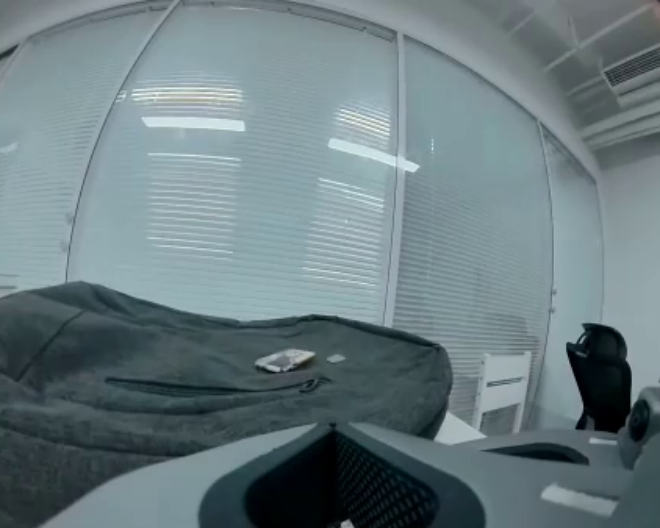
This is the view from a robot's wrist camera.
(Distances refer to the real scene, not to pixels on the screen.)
direct distance pixel x=376, y=107–pixel x=182, y=317 - 1.031 meters
pixel x=376, y=107 compared to pixel x=229, y=419, nearer - pixel x=229, y=419
line length pixel x=185, y=346 to pixel x=249, y=191 - 0.650 meters
more remote of pixel x=249, y=191 and pixel x=182, y=317 - pixel x=249, y=191
distant one of pixel x=197, y=225, pixel x=185, y=346 - pixel x=197, y=225
pixel x=147, y=233 z-depth - 0.654 meters
spatial distance pixel x=147, y=233 to pixel x=197, y=225 - 0.169 meters
